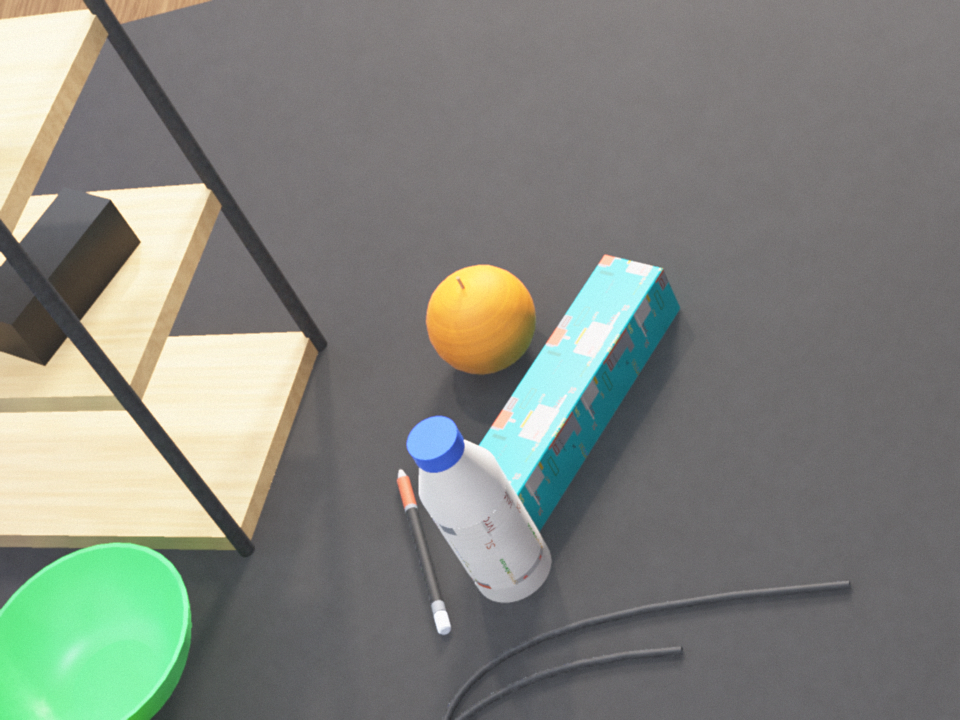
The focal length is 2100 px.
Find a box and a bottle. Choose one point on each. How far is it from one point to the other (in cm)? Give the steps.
Box: pixel (580, 381), depth ≈ 129.4 cm
Bottle: pixel (478, 512), depth ≈ 119.5 cm
Offset in the image plane ≈ 9.7 cm
Depth offset = 129.4 - 119.5 = 9.9 cm
Straight-line distance = sqrt(offset in the image plane^2 + depth offset^2) = sqrt(9.7^2 + 9.9^2) = 13.9 cm
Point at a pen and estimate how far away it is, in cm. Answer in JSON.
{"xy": [423, 554], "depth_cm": 129.6}
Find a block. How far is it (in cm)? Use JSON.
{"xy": [71, 261], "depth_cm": 128.2}
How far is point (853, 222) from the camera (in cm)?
135.1
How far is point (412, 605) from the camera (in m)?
1.285
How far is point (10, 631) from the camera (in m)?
1.338
